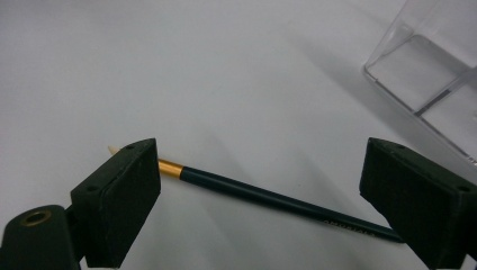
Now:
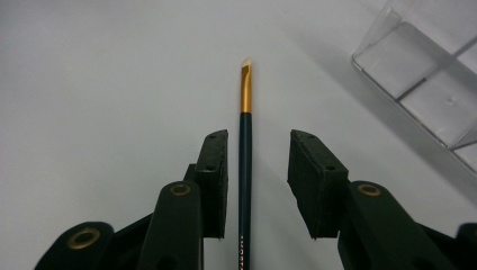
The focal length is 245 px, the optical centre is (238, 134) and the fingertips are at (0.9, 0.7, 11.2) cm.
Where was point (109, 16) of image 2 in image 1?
[103, 20]
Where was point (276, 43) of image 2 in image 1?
[280, 52]
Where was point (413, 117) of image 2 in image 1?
[437, 133]
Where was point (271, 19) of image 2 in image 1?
[276, 28]
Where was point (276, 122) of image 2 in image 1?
[279, 134]
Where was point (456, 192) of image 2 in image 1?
out of view
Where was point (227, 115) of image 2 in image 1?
[223, 126]
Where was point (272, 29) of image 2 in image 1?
[277, 38]
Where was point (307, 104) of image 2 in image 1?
[315, 115]
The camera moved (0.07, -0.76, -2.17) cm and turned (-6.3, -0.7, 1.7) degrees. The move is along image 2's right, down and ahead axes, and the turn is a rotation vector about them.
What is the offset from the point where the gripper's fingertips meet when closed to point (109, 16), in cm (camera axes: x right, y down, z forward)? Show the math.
In image 1: (103, 20)
Lens distortion: small
With the camera's turn undone = (103, 20) rotated by (6.3, 0.7, -1.7) degrees = (95, -9)
Shift in y = -9 - 16 = -25 px
Pixels from centre = -9 - 134 = -143 px
Depth = (focal length × move down - pixels from centre × move ahead) / shift = (245 × (-0.76) - (-143) × (-2.17)) / (-25) = (-186.2 - 310.31) / (-25) = -496.51 / (-25) = 19.9 cm
Right of the camera ≈ -10.6 cm
Down from the camera ≈ -9.7 cm
From the fingertips = (right, down, depth) - fingertips = (-10.6, -9.7, 19.9) - (0.9, 0.7, 11.2) = (-11.5, -10.4, 8.7) cm
Between the fingers? no
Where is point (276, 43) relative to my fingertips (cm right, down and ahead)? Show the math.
In image 1: (280, 52)
Lens distortion: small
With the camera's turn undone = (280, 52) rotated by (6.3, 0.7, -1.7) degrees = (282, 19)
Shift in y = 19 - 43 = -24 px
Pixels from centre = 19 - 134 = -115 px
Depth = (focal length × move down - pixels from centre × move ahead) / shift = (245 × (-0.76) - (-115) × (-2.17)) / (-24) = (-186.2 - 249.55) / (-24) = -435.75 / (-24) = 18.2 cm
Right of the camera = (x - centre x) × depth / focal length = (276 - 238) × 18.2 / 245 = 2.8 cm
Down from the camera = (y - centre y) × depth / focal length = (43 - 134) × 18.2 / 245 = -6.8 cm
From the fingertips = (right, down, depth) - fingertips = (2.8, -6.8, 18.2) - (0.9, 0.7, 11.2) = (1.9, -7.5, 7.0) cm
Between the fingers? no
